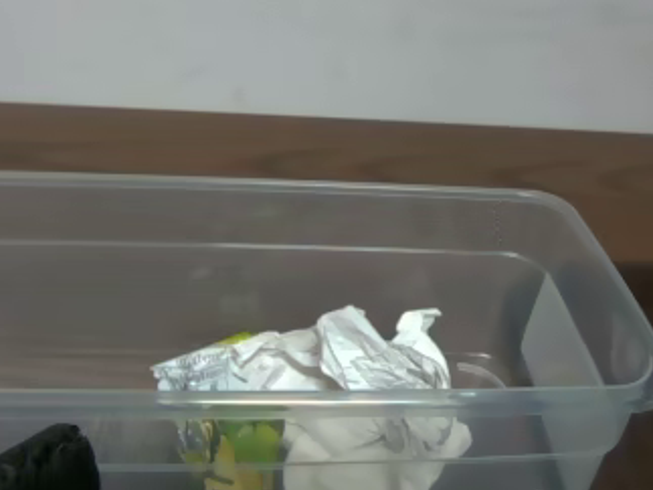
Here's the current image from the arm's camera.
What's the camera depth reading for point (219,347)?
12.7 inches.

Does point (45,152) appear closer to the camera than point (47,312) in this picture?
No.

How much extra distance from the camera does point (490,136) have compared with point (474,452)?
15.2 inches.

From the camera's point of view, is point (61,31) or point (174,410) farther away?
Point (61,31).

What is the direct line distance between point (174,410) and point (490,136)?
18.7 inches.

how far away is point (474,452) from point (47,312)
8.8 inches.

